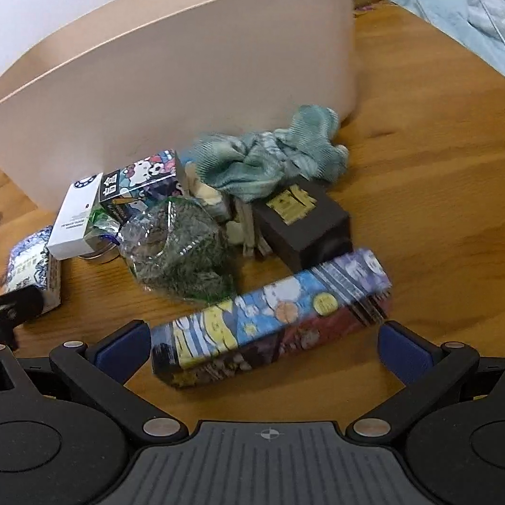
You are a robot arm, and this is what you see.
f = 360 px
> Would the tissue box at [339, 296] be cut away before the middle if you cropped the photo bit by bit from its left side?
No.
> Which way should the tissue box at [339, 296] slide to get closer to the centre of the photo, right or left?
Left.
